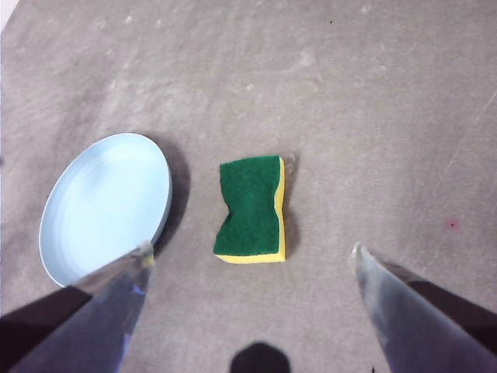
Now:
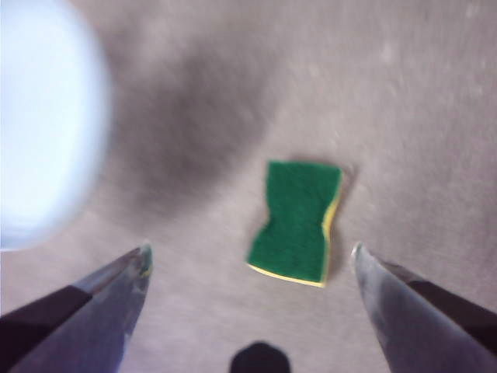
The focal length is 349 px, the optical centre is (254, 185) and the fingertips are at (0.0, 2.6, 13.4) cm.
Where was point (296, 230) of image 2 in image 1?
[250, 214]
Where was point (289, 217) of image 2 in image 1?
[242, 206]
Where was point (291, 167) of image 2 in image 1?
[238, 164]
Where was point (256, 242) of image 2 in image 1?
[219, 234]
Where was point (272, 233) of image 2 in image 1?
[231, 223]
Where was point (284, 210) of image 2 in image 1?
[238, 201]
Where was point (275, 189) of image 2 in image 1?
[227, 186]
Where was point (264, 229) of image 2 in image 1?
[224, 222]
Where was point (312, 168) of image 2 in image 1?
[255, 160]
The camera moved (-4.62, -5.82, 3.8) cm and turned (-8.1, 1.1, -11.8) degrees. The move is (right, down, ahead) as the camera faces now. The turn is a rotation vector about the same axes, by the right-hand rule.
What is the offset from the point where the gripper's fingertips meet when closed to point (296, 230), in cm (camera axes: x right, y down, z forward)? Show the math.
In image 1: (250, 214)
Lens distortion: small
With the camera's turn undone = (250, 214) rotated by (8.1, -1.1, 11.8) degrees = (243, 163)
Parallax in y = 163 − 230 = -67 px
Pixels from centre = 163 − 185 = -22 px
Depth = (focal length × move down − pixels from centre × move ahead) ÷ parallax = (349 × (-5.82) − (-22) × 3.8) ÷ (-67) = (-2031.18 − (-83.6)) ÷ (-67) = -1947.58 ÷ (-67) = 29.1 cm
Right of the camera = (x − centre x) × depth ÷ focal length = (296 − 254) × 29.1 ÷ 349 = 3.5 cm
Down from the camera = (y − centre y) × depth ÷ focal length = (230 − 185) × 29.1 ÷ 349 = 3.8 cm
From the fingertips = (right, down, depth) − fingertips = (3.5, 3.8, 29.1) − (0.0, 2.6, 13.4) = (3.5, 1.2, 15.7) cm
Would closing now pinch that exact spot? no
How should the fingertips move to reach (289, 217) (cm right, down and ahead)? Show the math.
In image 1: (242, 206)
Lens distortion: small
With the camera's turn undone = (242, 206) rotated by (8.1, -1.1, 11.8) degrees = (236, 153)
Parallax in y = 153 − 217 = -64 px
Pixels from centre = 153 − 185 = -32 px
Depth = (focal length × move down − pixels from centre × move ahead) ÷ parallax = (349 × (-5.82) − (-32) × 3.8) ÷ (-64) = (-2031.18 − (-121.6)) ÷ (-64) = -1909.58 ÷ (-64) = 29.8 cm
Right of the camera = (x − centre x) × depth ÷ focal length = (289 − 254) × 29.8 ÷ 349 = 3.0 cm
Down from the camera = (y − centre y) × depth ÷ focal length = (217 − 185) × 29.8 ÷ 349 = 2.7 cm
From the fingertips = (right, down, depth) − fingertips = (3.0, 2.7, 29.8) − (0.0, 2.6, 13.4) = (3.0, 0.1, 16.4) cm
Would closing now pinch that exact spot? no
